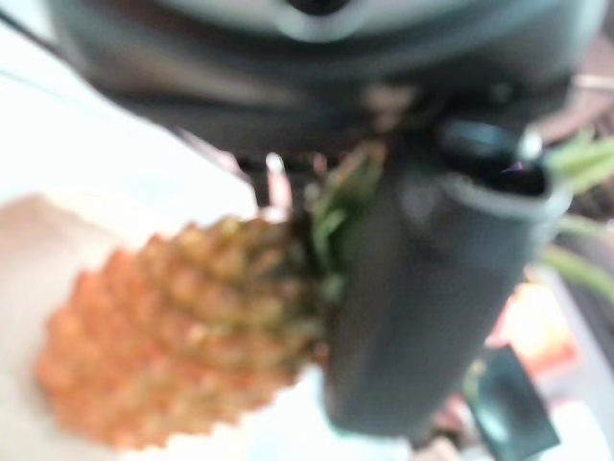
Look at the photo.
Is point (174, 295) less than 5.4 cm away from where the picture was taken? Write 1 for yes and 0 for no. 0
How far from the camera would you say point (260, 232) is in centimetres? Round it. roughly 10 cm
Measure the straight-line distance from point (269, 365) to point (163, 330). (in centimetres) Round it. roughly 4 cm
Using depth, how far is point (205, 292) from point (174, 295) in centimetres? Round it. roughly 1 cm
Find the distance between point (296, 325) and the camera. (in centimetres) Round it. roughly 10 cm
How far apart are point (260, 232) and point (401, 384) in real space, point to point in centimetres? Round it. roughly 6 cm
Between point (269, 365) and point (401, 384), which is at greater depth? point (269, 365)
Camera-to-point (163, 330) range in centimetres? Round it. roughly 10 cm
